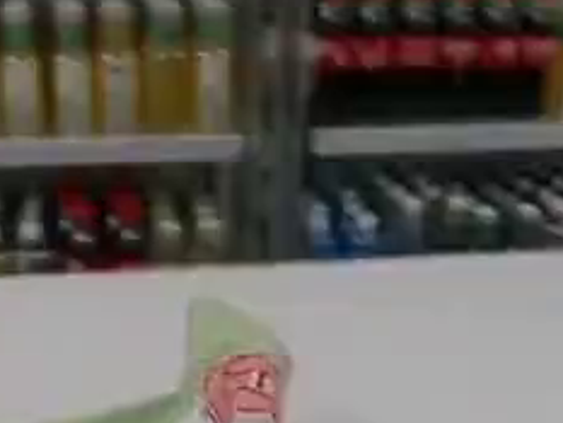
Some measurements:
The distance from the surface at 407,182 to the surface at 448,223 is 17 cm.
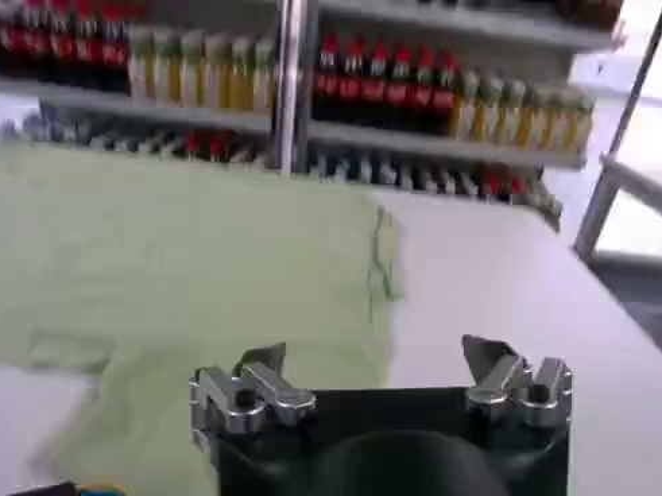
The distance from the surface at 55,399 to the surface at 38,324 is 8 cm.
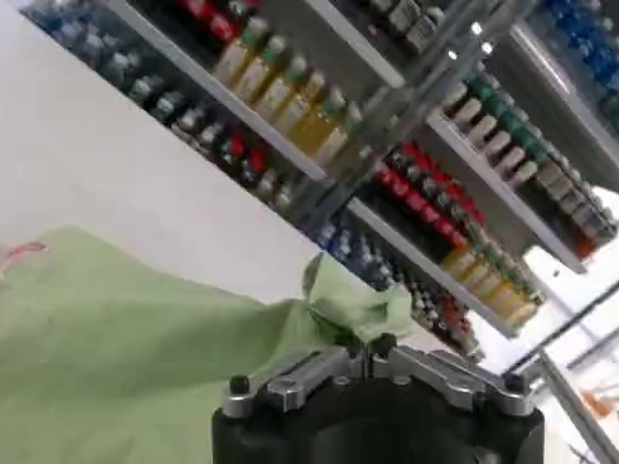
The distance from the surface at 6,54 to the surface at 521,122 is 131 cm.
